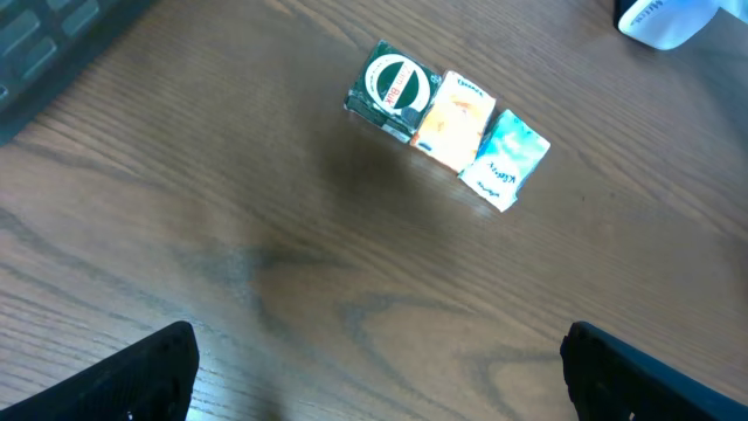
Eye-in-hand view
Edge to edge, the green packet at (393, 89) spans 2.4 inches.
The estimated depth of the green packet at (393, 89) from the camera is 12.1 inches.
